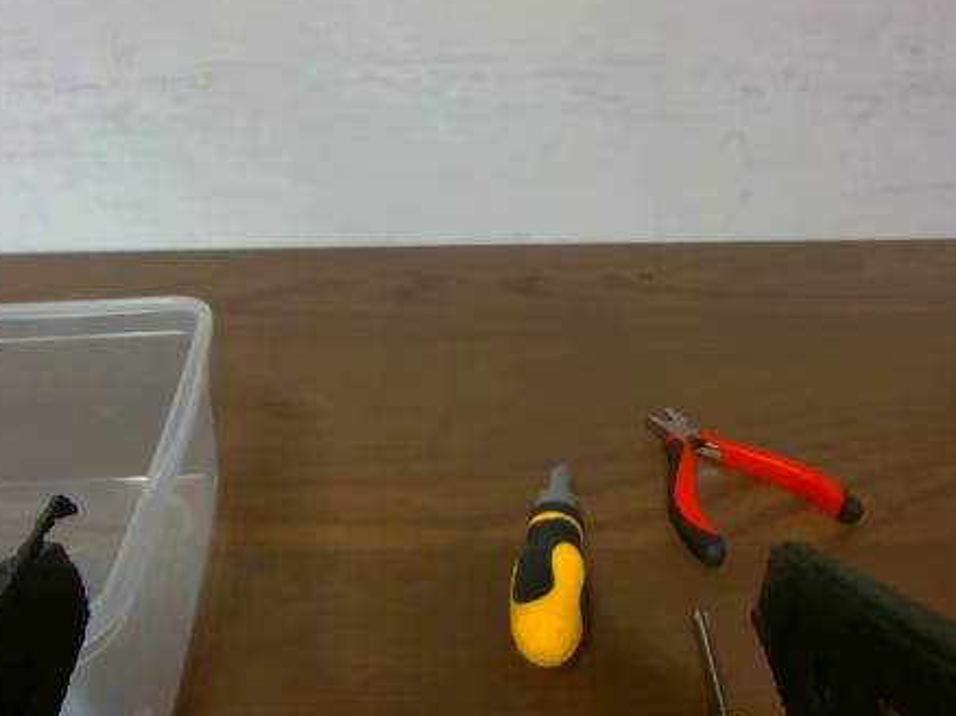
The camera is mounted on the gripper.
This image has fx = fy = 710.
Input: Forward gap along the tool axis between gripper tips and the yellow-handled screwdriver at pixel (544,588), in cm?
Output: 13.2 centimetres
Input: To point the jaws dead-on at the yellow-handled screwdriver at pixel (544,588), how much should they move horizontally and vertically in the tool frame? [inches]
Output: right 1.9 inches; down 4.9 inches
